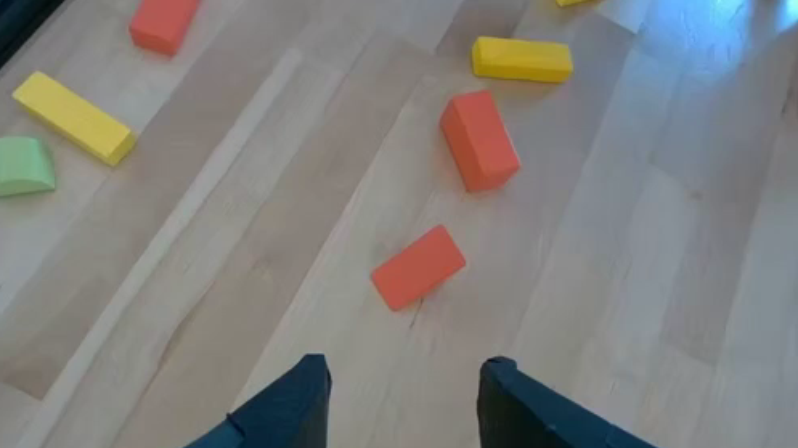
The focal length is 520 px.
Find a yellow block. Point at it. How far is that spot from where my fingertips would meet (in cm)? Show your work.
Where the fingertips would meet: pixel (402, 382), depth ≈ 11.0 cm
Yellow block: pixel (69, 114), depth ≈ 32.1 cm
Forward = object depth - fingertip depth = 32.1 - 11.0 = 21.1 cm
Right of the fingertips ≈ -18.7 cm
Down from the fingertips ≈ -12.9 cm
Distance = √(forward² + right² + down²) = √(21.1² + (-18.7)² + (-12.9)²) = 31.0 cm
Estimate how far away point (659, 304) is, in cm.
37.2
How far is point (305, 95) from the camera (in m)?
0.37
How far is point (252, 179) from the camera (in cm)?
34.5
